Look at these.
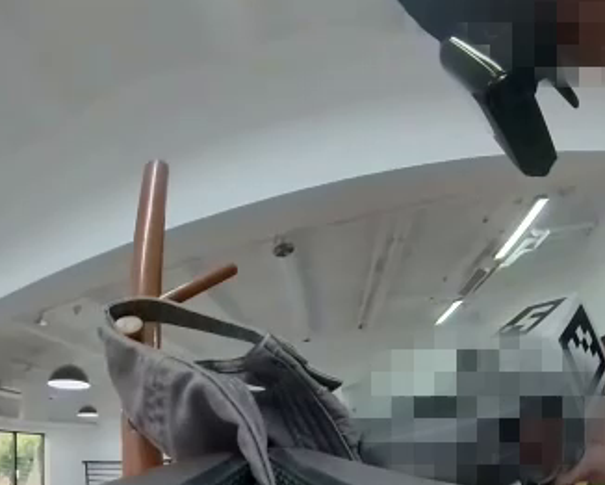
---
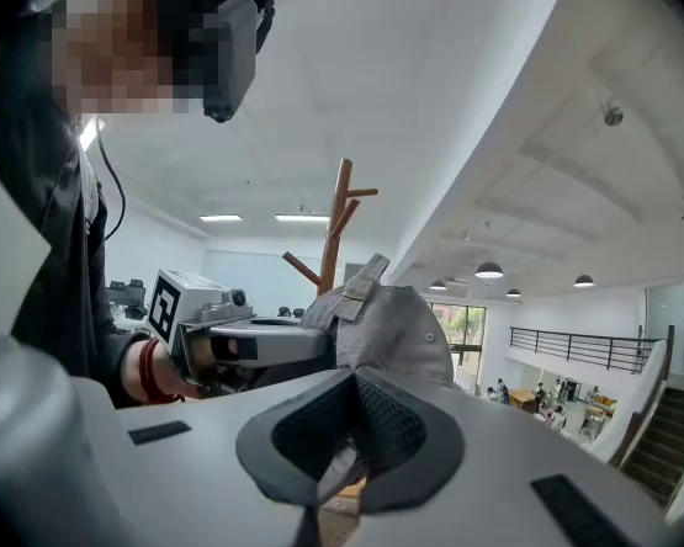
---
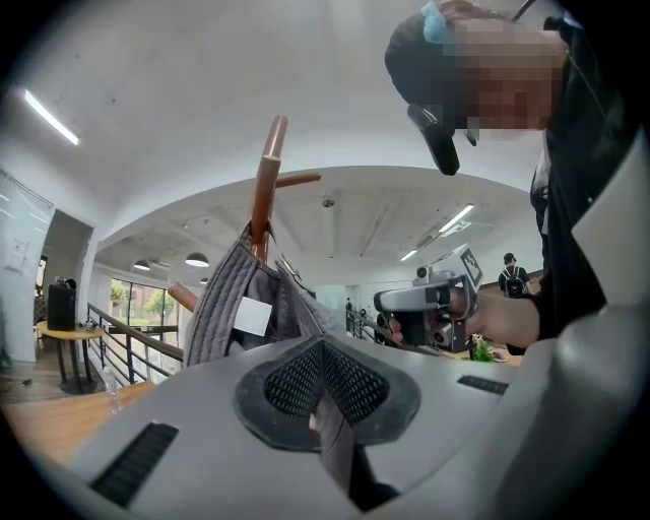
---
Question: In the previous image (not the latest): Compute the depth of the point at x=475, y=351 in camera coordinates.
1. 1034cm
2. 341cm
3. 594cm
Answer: 3. 594cm

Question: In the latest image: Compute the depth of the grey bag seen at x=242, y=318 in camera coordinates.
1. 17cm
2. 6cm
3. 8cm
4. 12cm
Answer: 4. 12cm

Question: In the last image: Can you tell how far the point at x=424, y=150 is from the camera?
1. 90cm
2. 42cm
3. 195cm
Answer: 1. 90cm

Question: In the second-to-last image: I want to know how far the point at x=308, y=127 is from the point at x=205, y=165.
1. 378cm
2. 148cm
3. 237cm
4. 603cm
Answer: 3. 237cm

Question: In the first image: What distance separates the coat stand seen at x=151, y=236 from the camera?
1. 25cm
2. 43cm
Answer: 1. 25cm

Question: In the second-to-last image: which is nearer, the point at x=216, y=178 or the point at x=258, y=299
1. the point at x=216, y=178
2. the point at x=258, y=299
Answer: 1. the point at x=216, y=178

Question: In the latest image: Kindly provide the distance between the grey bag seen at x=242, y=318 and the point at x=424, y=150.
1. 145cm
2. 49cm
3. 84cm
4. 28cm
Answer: 1. 145cm

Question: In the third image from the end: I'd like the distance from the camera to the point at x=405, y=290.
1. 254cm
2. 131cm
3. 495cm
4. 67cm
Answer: 3. 495cm

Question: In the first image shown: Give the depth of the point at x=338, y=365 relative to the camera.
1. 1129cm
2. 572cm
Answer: 2. 572cm

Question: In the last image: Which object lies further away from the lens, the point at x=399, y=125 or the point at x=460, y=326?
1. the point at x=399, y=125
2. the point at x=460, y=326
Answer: 1. the point at x=399, y=125

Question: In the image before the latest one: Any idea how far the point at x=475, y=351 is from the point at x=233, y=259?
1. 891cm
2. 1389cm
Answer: 1. 891cm

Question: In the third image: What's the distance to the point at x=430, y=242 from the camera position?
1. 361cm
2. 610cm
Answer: 1. 361cm

